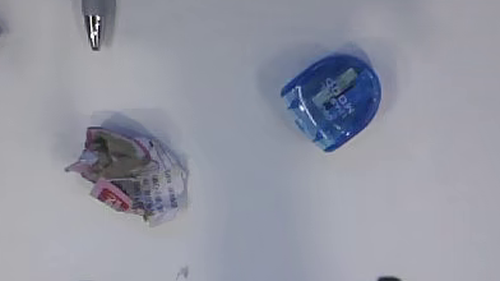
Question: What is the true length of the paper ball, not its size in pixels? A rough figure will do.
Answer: about 6 centimeters

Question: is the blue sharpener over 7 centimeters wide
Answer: no

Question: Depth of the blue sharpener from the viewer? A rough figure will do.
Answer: about 27 centimeters

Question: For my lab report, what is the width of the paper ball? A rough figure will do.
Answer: about 4 centimeters

